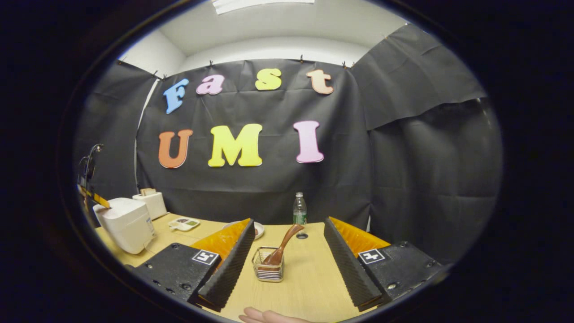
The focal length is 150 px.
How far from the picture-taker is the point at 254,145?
87.8 centimetres

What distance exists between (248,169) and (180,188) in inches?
20.60

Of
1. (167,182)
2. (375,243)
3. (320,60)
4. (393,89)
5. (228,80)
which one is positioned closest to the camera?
(375,243)

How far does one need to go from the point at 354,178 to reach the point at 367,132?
15.13 inches

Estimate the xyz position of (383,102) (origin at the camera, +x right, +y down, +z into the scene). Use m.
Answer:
(0.612, -0.452, 0.692)

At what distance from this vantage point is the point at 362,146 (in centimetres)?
88.1

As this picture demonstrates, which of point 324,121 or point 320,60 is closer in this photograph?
point 324,121

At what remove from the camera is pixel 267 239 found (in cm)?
54.4

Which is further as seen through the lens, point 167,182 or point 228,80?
point 228,80

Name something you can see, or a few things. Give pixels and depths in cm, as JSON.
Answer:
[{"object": "wooden spoon", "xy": [282, 246], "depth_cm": 32.1}, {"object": "chopstick holder", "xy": [268, 270], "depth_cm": 24.9}]

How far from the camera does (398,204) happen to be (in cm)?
59.8

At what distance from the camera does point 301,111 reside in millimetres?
912

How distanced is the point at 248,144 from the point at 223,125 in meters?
0.24

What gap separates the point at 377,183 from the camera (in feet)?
2.62

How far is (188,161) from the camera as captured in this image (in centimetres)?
79.7

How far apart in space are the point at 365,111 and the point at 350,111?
4.82 inches

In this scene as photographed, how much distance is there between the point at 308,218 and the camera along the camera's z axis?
838 millimetres

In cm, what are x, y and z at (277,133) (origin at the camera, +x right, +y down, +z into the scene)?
(-6.9, -22.2, 89.0)
